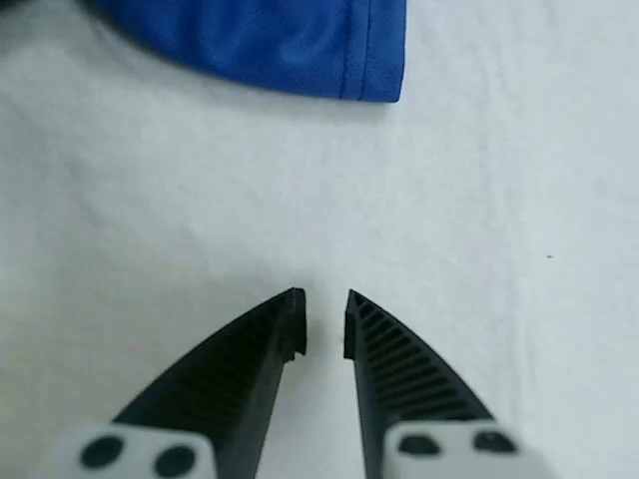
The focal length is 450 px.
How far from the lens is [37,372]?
0.13m

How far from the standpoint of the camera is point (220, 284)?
13.5cm

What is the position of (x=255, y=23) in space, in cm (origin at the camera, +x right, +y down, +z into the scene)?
(-2.3, -6.7, 14.0)

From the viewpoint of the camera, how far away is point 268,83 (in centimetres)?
14.1

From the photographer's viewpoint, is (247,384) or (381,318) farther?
(381,318)

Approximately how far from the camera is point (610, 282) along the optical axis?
0.460ft

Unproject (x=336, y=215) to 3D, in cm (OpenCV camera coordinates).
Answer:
(0.3, -0.8, 13.8)

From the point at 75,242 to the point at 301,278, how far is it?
6.8 cm

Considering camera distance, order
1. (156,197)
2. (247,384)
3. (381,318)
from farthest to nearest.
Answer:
1. (156,197)
2. (381,318)
3. (247,384)

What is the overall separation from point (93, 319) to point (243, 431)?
7.4 cm

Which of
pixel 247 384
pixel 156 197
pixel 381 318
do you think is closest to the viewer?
pixel 247 384

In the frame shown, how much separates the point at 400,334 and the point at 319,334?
3.5cm

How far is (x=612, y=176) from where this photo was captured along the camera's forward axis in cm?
14.3

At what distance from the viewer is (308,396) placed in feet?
0.44

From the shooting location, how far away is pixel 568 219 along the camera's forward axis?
0.14 metres

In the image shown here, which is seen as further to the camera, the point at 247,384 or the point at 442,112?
the point at 442,112

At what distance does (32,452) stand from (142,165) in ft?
0.29

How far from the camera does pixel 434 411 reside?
8.4 cm

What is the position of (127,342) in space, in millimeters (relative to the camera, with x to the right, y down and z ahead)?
(-59, 30, 133)

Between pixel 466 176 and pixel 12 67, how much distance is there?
144 millimetres

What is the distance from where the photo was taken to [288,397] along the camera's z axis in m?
0.13

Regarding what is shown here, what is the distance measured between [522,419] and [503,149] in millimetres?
83

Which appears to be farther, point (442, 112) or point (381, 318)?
point (442, 112)
